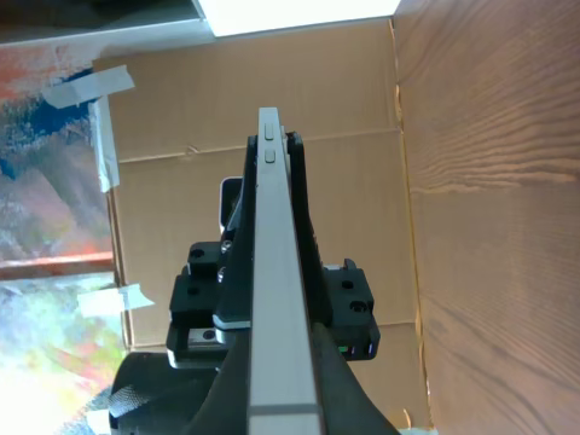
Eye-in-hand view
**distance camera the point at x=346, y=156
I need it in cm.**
77.8 cm.

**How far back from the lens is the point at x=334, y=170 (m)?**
Looks like 0.780 m.

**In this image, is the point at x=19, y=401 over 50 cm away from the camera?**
yes

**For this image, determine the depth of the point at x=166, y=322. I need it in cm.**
Maybe 80.1 cm.

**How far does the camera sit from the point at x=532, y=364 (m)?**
The point at x=532, y=364 sits about 0.410 m away.

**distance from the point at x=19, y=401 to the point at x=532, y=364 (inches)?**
38.3 in

